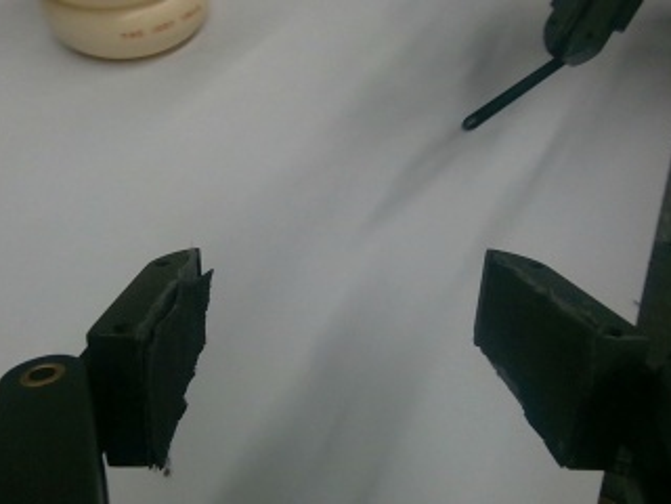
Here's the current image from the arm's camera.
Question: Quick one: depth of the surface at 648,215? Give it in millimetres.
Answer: Somewhere near 240 millimetres.

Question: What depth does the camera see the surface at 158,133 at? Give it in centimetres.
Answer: Its depth is about 23.9 centimetres.

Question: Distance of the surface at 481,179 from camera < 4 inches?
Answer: nope

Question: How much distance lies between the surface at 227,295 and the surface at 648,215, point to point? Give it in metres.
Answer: That's roughly 0.213 metres.

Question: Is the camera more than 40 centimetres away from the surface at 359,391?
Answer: nope

